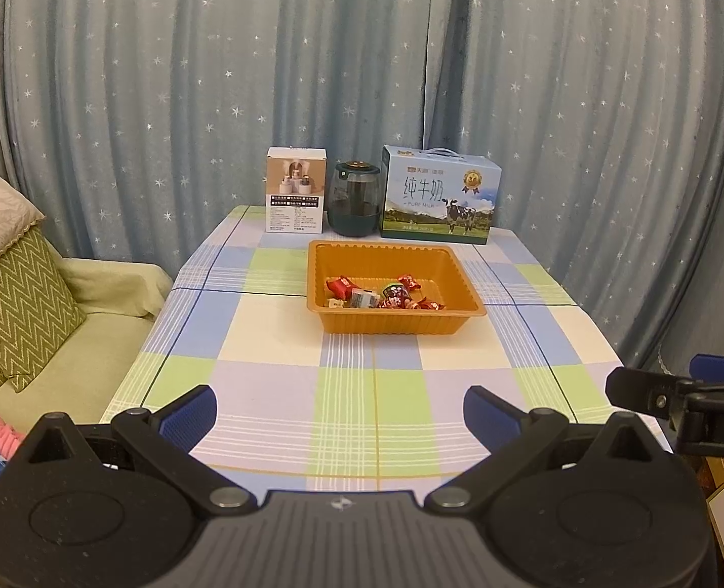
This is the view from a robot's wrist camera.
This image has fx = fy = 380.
The range from the camera to the spot at pixel 70,185 is 97.6 centimeters.
The range from the camera to the spot at pixel 61,356 is 84.0 centimeters.
The range from the camera to the spot at pixel 224,310 is 60.6 centimeters.
The range from the camera to the spot at pixel 85,332 is 94.7 centimeters.
The range from the camera to the spot at pixel 568,284 is 133.8 centimeters.
The range from the camera to the spot at pixel 351,465 is 39.3 centimeters.
